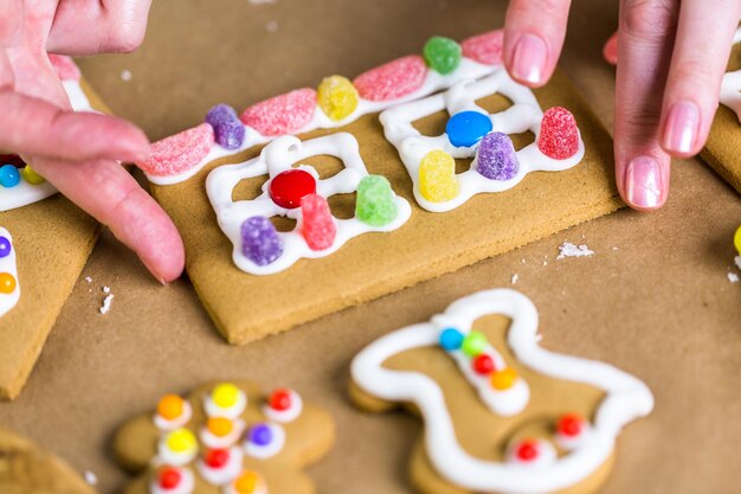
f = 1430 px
(1) For a two-finger grasp, how wide is the green gumdrop at (375, 201)?
Solution: 0.013 m
(2) how long the white royal icing at (270, 209) is?
Solution: 0.063 m
(3) camera to the sugar-coated candy at (282, 113) distance pls
Solution: 0.502 m
(4) How wide does the sugar-coated candy at (282, 113) measure?
Solution: 0.014 m
(5) How big is the sugar-coated candy at (282, 113) along its longest side?
Solution: 0.026 m
